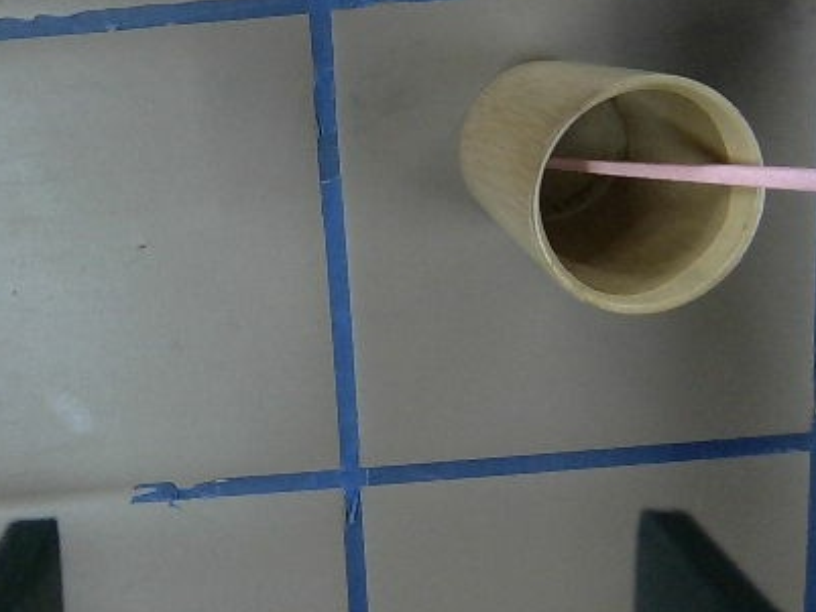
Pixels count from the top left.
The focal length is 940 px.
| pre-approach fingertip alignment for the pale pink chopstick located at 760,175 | 0.15 meters right, 0.05 meters up |
